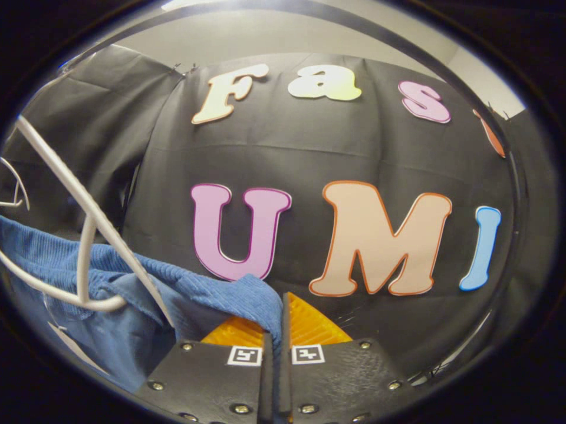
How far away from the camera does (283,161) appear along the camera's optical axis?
1.493 feet

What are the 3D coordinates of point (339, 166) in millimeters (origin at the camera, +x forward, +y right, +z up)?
(424, 137, 125)

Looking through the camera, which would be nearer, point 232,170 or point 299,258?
point 299,258

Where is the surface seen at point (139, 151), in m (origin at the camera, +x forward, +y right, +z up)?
(0.537, -0.558, 0.276)

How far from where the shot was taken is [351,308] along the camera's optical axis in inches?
15.59

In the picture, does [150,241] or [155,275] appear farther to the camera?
[150,241]

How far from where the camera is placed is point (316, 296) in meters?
0.41

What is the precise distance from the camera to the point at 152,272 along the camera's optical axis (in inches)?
4.38

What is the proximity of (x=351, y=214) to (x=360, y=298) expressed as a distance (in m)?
0.24

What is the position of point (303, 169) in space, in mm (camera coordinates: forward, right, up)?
(441, 50, 116)

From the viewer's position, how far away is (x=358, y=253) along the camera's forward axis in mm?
388

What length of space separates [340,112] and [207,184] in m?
0.45

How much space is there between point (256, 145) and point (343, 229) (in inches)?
13.15

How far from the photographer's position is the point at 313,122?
0.46 meters

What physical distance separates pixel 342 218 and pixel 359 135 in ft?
0.85

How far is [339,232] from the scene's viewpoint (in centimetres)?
39.8

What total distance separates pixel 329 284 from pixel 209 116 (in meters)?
0.71

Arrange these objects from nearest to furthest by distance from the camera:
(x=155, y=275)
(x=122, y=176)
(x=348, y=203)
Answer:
1. (x=155, y=275)
2. (x=348, y=203)
3. (x=122, y=176)

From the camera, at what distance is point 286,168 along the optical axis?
0.45 meters

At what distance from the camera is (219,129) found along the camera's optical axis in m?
0.52

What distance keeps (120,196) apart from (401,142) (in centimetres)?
96.4

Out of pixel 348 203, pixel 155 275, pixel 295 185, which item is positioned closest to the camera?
pixel 155 275

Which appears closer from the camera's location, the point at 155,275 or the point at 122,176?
the point at 155,275
